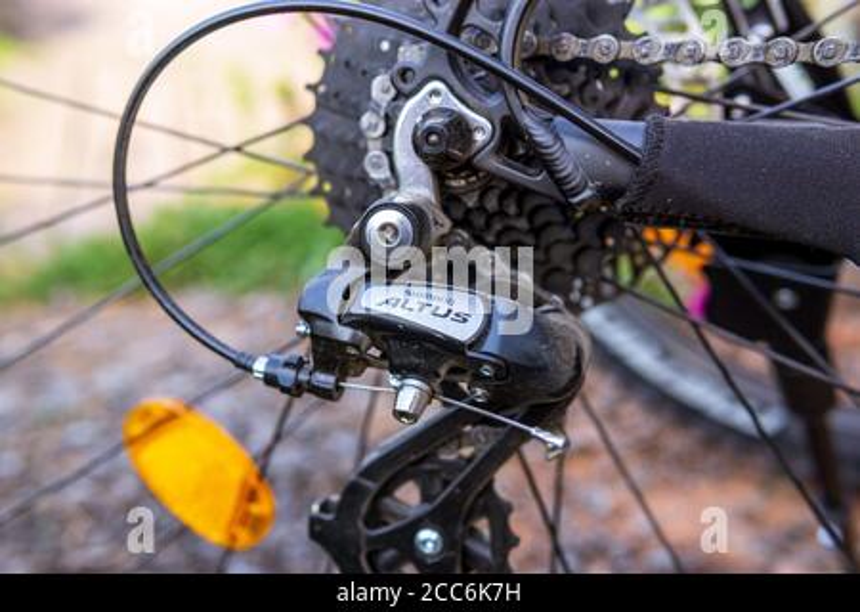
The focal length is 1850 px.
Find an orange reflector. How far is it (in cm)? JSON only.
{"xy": [199, 473], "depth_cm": 64.5}
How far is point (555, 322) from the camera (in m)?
0.544
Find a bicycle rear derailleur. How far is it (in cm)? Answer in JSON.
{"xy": [430, 364], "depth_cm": 53.4}
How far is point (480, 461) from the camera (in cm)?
58.3
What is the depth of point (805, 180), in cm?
50.6
